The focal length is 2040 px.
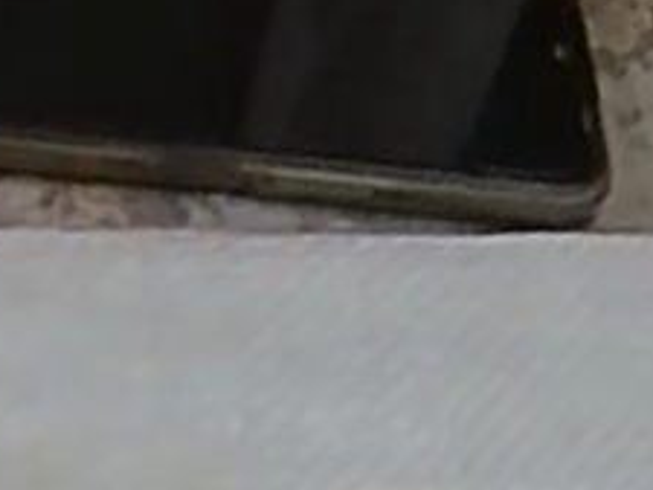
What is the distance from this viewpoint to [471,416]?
13.22 inches

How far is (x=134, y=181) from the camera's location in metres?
0.36

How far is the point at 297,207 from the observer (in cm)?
36.2

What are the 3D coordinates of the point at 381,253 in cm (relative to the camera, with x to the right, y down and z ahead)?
(0.9, 0.1, 35.3)

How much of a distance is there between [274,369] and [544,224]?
0.214ft

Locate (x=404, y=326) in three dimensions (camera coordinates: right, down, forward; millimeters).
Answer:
(13, 14, 343)

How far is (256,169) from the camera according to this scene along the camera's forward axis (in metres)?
0.36

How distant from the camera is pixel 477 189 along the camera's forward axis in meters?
0.37

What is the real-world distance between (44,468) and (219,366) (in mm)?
34

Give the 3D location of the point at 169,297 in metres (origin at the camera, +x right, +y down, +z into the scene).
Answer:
(-0.026, 0.009, 0.334)

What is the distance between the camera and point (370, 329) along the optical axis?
1.116 ft

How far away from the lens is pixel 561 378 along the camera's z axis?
345 mm

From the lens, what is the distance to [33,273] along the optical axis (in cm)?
33.2

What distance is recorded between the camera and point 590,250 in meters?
0.37
